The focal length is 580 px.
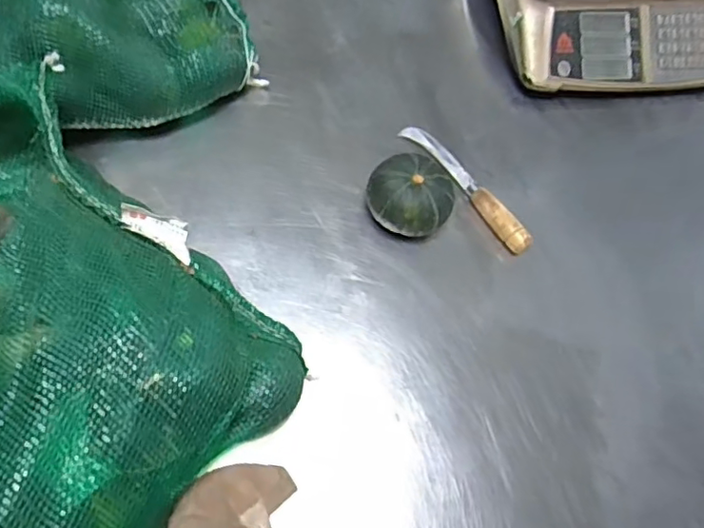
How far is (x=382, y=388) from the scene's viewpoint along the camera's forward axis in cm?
59.0

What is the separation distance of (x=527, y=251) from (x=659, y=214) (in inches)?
6.82

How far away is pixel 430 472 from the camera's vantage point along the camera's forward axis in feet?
1.860

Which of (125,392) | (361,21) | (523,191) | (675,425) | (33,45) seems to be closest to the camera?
(125,392)

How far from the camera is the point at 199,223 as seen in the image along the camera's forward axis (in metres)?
0.625

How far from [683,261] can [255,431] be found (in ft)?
1.694

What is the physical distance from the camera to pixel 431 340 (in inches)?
24.32

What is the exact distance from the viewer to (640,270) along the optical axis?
27.03 inches

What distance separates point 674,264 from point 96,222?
621 mm

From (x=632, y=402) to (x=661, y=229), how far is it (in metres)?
0.210

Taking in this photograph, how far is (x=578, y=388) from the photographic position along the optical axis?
24.88 inches

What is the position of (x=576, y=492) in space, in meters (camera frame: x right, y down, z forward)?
(0.208, 0.211, 0.585)

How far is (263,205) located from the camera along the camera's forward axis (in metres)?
0.651

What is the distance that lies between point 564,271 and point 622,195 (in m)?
0.137

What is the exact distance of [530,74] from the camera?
755mm

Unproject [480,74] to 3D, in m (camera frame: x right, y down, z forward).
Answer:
(0.173, -0.259, 0.793)

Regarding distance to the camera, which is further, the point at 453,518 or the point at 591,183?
the point at 591,183

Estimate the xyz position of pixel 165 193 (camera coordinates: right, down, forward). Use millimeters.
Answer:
(-211, -80, 633)

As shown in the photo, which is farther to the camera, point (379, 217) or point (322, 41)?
point (322, 41)

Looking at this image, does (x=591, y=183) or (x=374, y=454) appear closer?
(x=374, y=454)

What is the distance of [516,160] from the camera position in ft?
2.401

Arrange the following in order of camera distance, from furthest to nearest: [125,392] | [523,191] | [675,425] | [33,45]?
[523,191] > [675,425] > [33,45] > [125,392]

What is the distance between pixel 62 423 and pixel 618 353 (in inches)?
21.39
